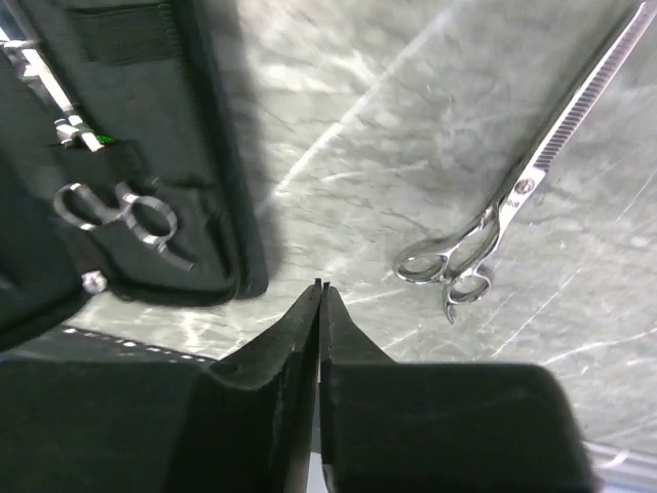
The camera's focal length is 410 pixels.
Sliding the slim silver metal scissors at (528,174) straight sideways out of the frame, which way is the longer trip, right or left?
left
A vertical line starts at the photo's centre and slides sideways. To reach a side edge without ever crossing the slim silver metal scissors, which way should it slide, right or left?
left
